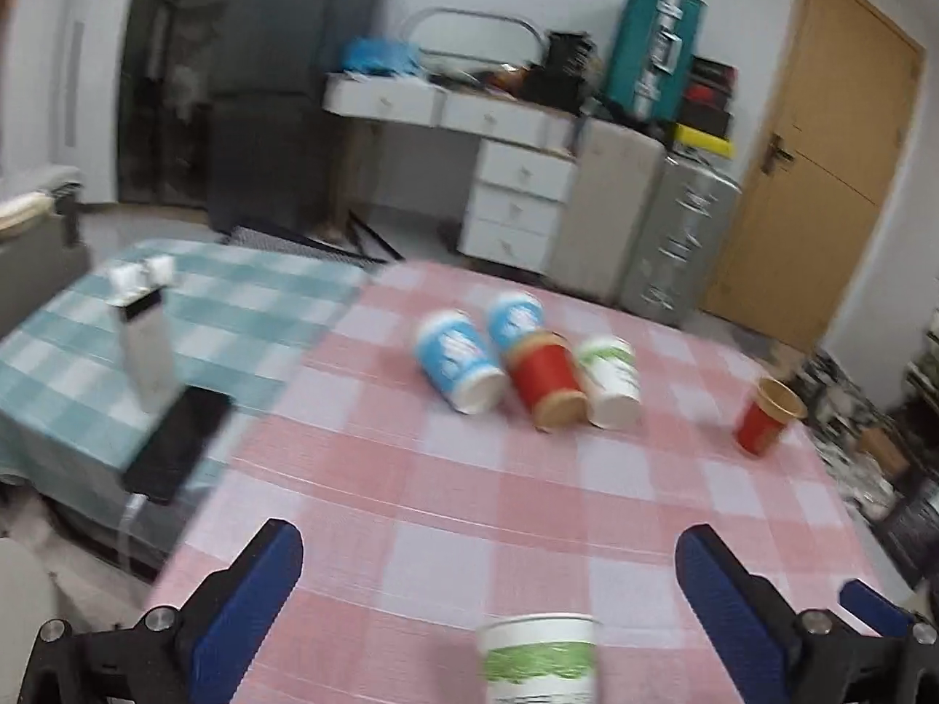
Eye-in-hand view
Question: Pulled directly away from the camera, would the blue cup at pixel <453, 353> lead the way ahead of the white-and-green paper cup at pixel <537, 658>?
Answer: yes

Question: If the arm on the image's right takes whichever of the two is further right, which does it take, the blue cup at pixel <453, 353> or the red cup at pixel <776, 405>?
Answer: the red cup

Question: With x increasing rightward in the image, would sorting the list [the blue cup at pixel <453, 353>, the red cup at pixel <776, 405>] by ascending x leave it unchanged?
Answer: yes

